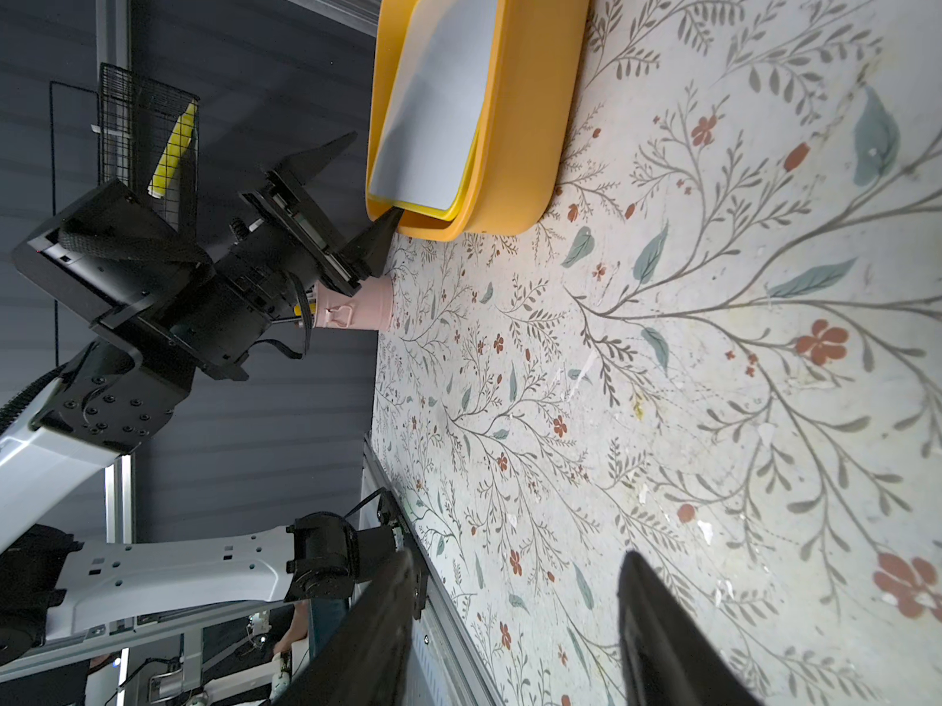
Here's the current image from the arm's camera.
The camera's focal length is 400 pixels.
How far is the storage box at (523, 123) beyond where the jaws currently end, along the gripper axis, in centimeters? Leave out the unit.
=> 21.1
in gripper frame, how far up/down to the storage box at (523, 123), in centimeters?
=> 9.4 up
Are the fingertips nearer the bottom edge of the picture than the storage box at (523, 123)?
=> yes
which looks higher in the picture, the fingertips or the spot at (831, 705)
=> the fingertips
